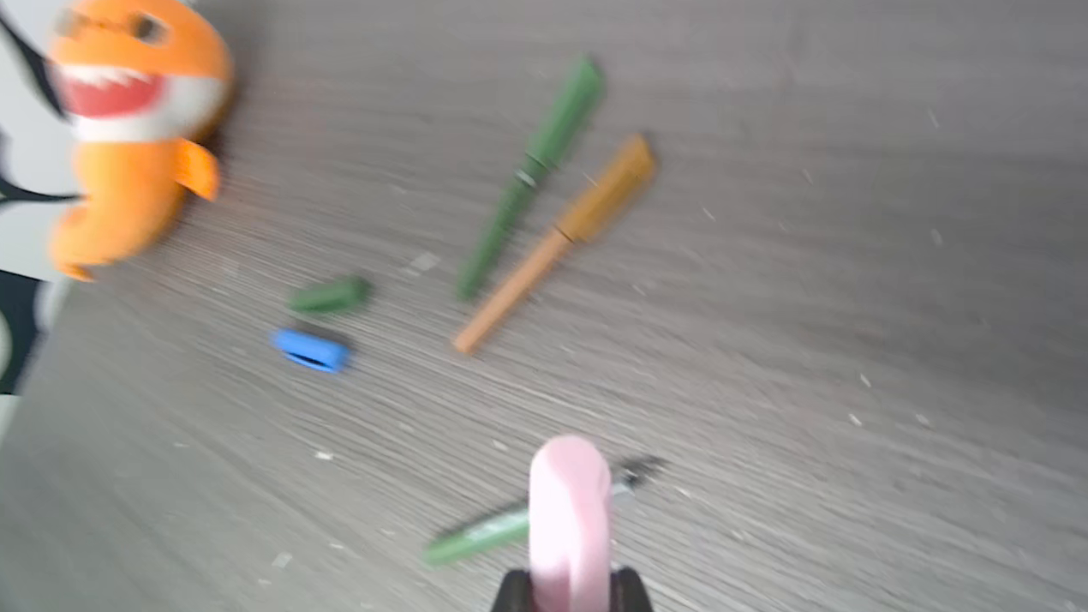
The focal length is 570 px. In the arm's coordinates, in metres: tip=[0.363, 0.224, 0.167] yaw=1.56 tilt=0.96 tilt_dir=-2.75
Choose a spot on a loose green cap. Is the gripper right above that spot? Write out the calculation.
Loose green cap: pixel (328, 295)
Going straight down, the gripper lands at: (757, 552)
Gap right in the picture ~ -0.238 m
Gap up in the picture ~ 0.132 m
Picture right, in the arm's axes = (cos(yaw), sin(yaw)) = (cos(1.56), sin(1.56)) = (0.011, 1.000)
Picture up, in the arm's axes = (-sin(yaw), cos(yaw)) = (-1.000, 0.011)
Move = gap right * picture right + gap up * picture up = -0.238 * (0.011, 1.000) + 0.132 * (-1.000, 0.011) = (-0.135, -0.237) m
Goal = tip + move = (0.363, 0.224) + (-0.135, -0.237) = (0.228, -0.013) m
Distance to move = sqrt((-0.135)**2 + (-0.237)**2) = 0.273 m
Lined up (within 0.02 m)? 0.273 >= 0.02, so no
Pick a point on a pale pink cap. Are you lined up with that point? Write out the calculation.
Pale pink cap: pixel (569, 524)
Going straight down, the gripper lands at: (757, 552)
Gap right in the picture ~ 0.009 m (measured parallel to the ground, though from here the point appears left of the landing spot)
Gap up in the picture ~ 0.011 m
Picture right, in the arm's axes = (cos(yaw), sin(yaw)) = (cos(1.56), sin(1.56)) = (0.011, 1.000)
Picture up, in the arm's axes = (-sin(yaw), cos(yaw)) = (-1.000, 0.011)
Move = gap right * picture right + gap up * picture up = 0.009 * (0.011, 1.000) + 0.011 * (-1.000, 0.011) = (-0.011, 0.009) m
Goal = tip + move = (0.363, 0.224) + (-0.011, 0.009) = (0.352, 0.233) m
Distance to move = sqrt((-0.011)**2 + 0.009**2) = 0.014 m
Lined up (within 0.02 m)? 0.014 < 0.02, so yes
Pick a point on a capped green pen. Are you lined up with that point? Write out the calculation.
Capped green pen: pixel (533, 176)
Going straight down, the gripper lands at: (757, 552)
Gap right in the picture ~ -0.094 m
Gap up in the picture ~ 0.172 m
Picture right, in the arm's axes = (cos(yaw), sin(yaw)) = (cos(1.56), sin(1.56)) = (0.011, 1.000)
Picture up, in the arm's axes = (-sin(yaw), cos(yaw)) = (-1.000, 0.011)
Move = gap right * picture right + gap up * picture up = -0.094 * (0.011, 1.000) + 0.172 * (-1.000, 0.011) = (-0.173, -0.092) m
Goal = tip + move = (0.363, 0.224) + (-0.173, -0.092) = (0.190, 0.132) m
Distance to move = sqrt((-0.173)**2 + (-0.092)**2) = 0.196 m
Lined up (within 0.02 m)? 0.196 >= 0.02, so no
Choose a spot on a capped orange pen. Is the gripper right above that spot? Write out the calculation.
Capped orange pen: pixel (559, 237)
Going straight down, the gripper lands at: (757, 552)
Gap right in the picture ~ -0.077 m
Gap up in the picture ~ 0.133 m
Picture right, in the arm's axes = (cos(yaw), sin(yaw)) = (cos(1.56), sin(1.56)) = (0.011, 1.000)
Picture up, in the arm's axes = (-sin(yaw), cos(yaw)) = (-1.000, 0.011)
Move = gap right * picture right + gap up * picture up = -0.077 * (0.011, 1.000) + 0.133 * (-1.000, 0.011) = (-0.134, -0.076) m
Goal = tip + move = (0.363, 0.224) + (-0.134, -0.076) = (0.229, 0.148) m
Distance to move = sqrt((-0.134)**2 + (-0.076)**2) = 0.154 m
Lined up (within 0.02 m)? 0.154 >= 0.02, so no
